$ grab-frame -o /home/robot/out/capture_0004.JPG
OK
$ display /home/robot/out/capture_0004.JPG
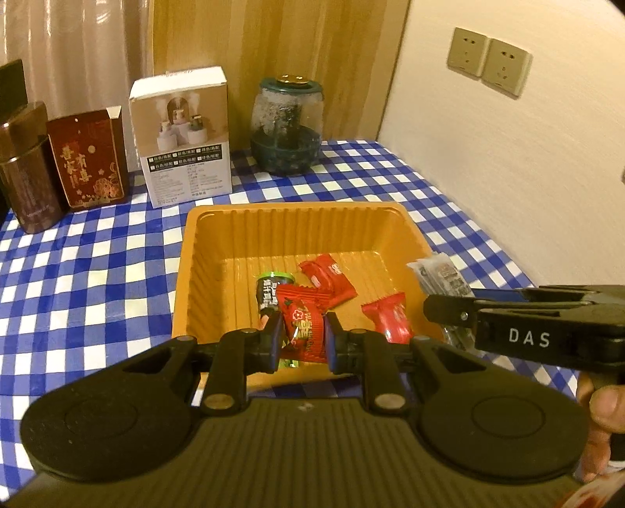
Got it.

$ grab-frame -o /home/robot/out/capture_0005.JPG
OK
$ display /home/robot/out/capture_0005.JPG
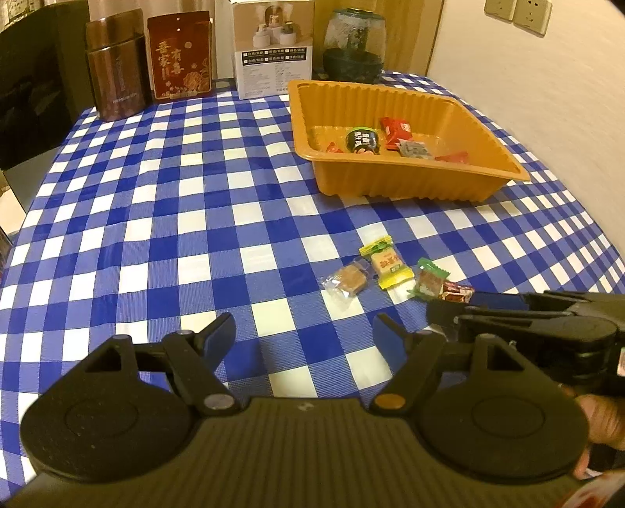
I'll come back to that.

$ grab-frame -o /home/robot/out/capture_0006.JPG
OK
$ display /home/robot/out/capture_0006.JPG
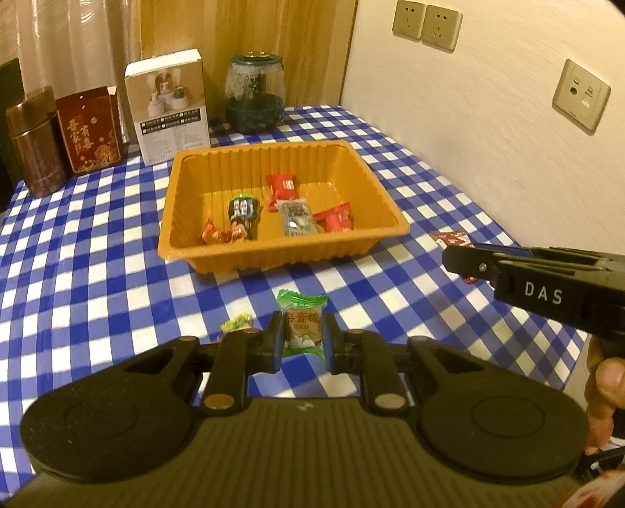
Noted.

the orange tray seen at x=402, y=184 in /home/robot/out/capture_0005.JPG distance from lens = 0.28 meters
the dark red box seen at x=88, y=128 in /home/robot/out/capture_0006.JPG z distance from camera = 0.38 meters
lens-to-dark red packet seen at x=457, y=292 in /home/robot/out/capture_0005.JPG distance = 0.22 meters
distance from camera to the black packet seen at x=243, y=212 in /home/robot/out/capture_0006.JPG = 0.37 meters
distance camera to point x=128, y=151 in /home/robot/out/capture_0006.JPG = 0.50 meters
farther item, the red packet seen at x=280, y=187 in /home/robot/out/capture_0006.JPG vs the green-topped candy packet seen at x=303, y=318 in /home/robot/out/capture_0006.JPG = the red packet
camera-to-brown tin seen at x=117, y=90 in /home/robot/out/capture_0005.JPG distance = 0.36 meters
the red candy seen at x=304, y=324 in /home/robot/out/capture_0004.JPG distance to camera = 0.15 meters
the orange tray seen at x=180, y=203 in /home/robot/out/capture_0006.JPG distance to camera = 0.33 meters
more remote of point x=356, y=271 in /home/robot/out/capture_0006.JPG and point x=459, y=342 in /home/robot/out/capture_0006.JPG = point x=356, y=271 in /home/robot/out/capture_0006.JPG
